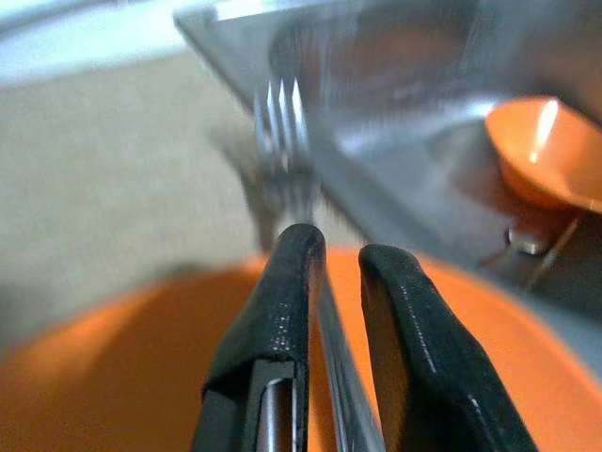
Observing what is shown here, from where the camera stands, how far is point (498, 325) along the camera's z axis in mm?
129

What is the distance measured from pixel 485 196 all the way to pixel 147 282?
0.40 m

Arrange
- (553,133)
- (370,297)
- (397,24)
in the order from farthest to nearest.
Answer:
1. (553,133)
2. (397,24)
3. (370,297)

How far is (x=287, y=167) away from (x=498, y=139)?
1.130 ft

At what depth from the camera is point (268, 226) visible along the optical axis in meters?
0.18

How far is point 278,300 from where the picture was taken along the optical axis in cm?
6.8

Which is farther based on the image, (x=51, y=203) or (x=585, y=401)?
(x=51, y=203)

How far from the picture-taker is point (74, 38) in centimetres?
29.0

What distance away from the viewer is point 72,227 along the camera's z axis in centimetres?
17.5

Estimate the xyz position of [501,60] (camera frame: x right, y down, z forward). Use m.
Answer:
(0.264, -0.228, 0.510)

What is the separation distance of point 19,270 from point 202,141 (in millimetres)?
108

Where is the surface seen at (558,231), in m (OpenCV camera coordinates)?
(0.269, 0.000, 0.406)

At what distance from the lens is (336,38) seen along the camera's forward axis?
378 millimetres

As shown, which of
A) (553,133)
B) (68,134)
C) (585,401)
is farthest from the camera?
(553,133)

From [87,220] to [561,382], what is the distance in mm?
197

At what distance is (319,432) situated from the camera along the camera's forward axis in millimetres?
111

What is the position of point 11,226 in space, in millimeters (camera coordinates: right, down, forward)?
(-134, -2, 175)

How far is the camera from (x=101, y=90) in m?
0.25

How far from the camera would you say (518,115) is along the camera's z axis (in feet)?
1.60

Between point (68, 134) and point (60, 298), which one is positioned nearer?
point (60, 298)

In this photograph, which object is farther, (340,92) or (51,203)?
(340,92)

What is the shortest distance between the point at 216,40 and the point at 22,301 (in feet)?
0.78

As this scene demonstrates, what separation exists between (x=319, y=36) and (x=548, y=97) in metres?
0.35
